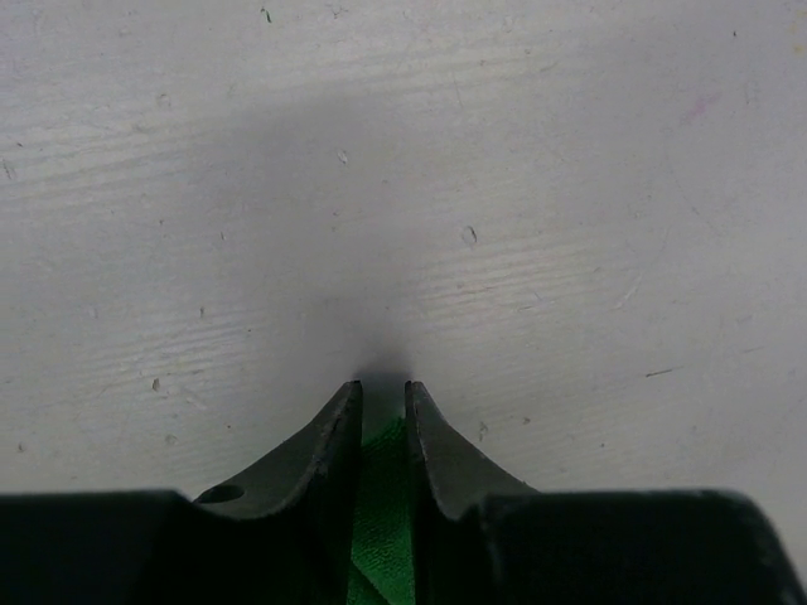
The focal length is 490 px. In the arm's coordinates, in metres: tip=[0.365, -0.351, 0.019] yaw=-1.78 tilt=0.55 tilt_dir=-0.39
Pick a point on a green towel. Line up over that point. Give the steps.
Green towel: at (382, 574)
Where the gripper would land: (383, 381)
Offset right in the image ~ -0.002 m
Offset up in the image ~ -0.064 m
Image right, in the arm's axes = (cos(yaw), sin(yaw)) = (cos(-1.78), sin(-1.78)) = (-0.208, -0.978)
Image up, in the arm's axes = (-sin(yaw), cos(yaw)) = (0.978, -0.208)
Move = offset right * image right + offset up * image up = -0.002 * (-0.208, -0.978) + (-0.064) * (0.978, -0.208) = (-0.062, 0.015) m
Target = tip + move = (0.365, -0.351) + (-0.062, 0.015) = (0.303, -0.336) m
Distance to move = sqrt((-0.062)**2 + 0.015**2) = 0.064 m
Already lined up (within 0.02 m)? 0.064 >= 0.02, so no
